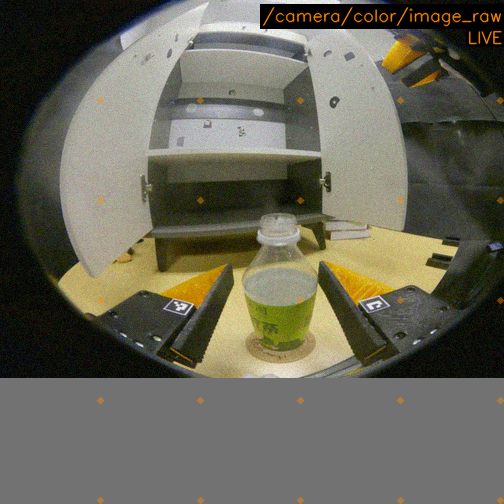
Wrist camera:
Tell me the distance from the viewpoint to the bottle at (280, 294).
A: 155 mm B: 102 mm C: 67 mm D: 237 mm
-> B
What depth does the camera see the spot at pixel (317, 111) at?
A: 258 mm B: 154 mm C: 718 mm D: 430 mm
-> D
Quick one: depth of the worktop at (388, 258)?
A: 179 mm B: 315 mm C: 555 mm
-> B
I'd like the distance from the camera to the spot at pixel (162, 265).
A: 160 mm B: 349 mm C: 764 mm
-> B
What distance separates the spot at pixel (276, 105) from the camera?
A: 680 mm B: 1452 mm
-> A
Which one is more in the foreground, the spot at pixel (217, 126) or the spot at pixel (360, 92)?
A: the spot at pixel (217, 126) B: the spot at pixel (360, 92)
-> B
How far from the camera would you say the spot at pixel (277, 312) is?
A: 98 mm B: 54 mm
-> A
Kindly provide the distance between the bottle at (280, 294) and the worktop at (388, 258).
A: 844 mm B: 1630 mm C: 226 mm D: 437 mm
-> D
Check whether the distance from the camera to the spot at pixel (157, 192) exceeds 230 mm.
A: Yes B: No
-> A
